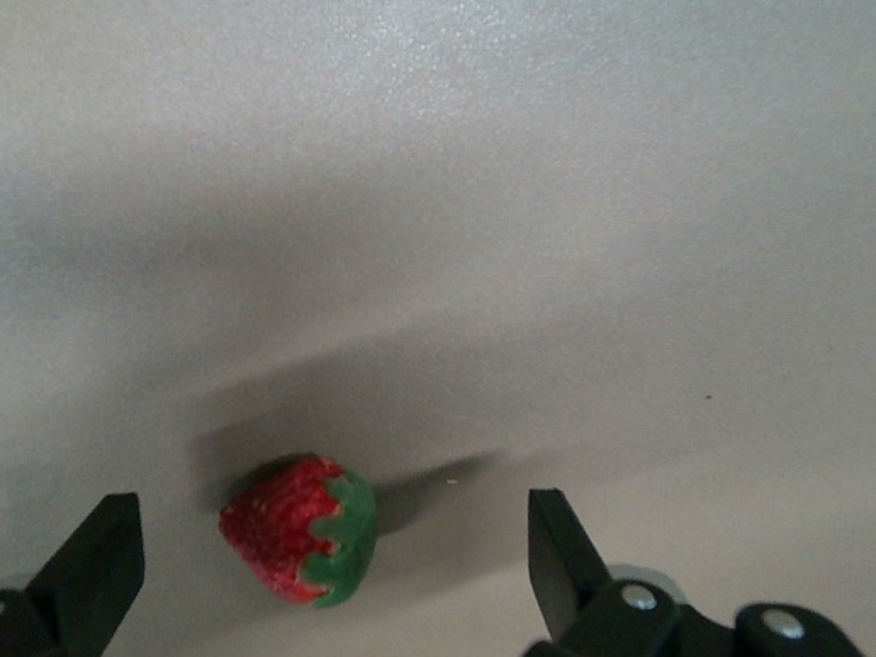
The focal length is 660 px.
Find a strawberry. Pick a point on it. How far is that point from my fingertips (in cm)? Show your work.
Where the fingertips would meet: at (336, 501), depth ≈ 16.4 cm
Strawberry: at (301, 527), depth ≈ 14.6 cm
Ahead = object depth - fingertip depth = 14.6 - 16.4 = -1.8 cm
Right of the fingertips ≈ -0.7 cm
Down from the fingertips ≈ -0.1 cm
Total distance = √(ahead² + right² + down²) = √((-1.8)² + (-0.7)² + (-0.1)²) = 1.9 cm
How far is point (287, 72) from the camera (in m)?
0.144
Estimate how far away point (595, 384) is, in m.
0.166
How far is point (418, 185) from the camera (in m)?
0.151
